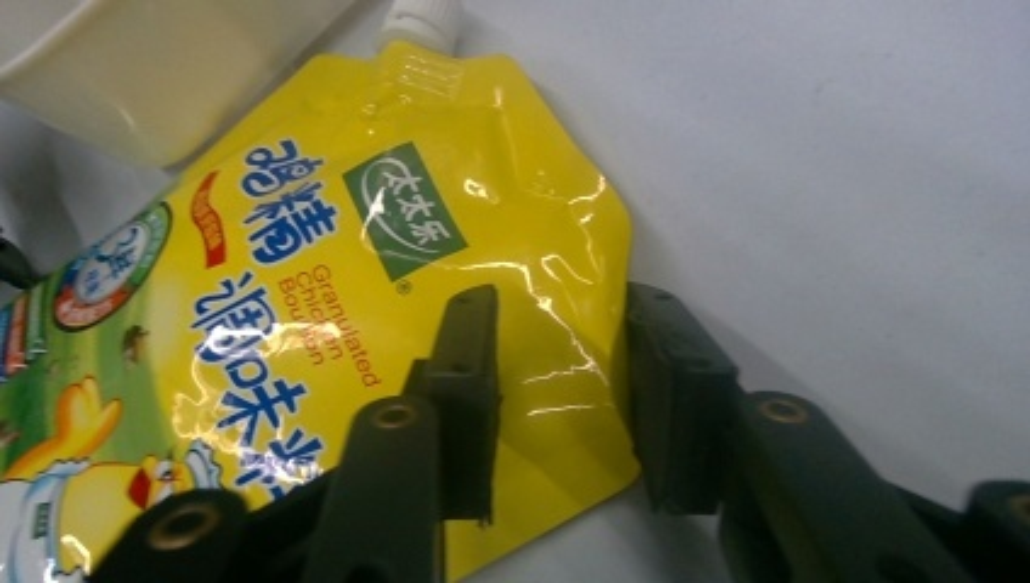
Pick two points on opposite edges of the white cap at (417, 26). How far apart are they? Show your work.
Real span ≈ 2.0 cm
Edges: (385, 26), (457, 26)
Span in the image = 457 - 385 = 72 px
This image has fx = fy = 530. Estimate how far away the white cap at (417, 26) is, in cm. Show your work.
Distance = focal length * real span / span in the image = 530 * 2.0 / 72 = 14.7 cm
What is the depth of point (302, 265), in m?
0.125
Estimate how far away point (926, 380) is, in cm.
9.1
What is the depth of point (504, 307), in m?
0.108
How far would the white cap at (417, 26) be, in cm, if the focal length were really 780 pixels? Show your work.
Distance = focal length * real span / span in the image = 780 * 2.0 / 72 = 21.7 cm
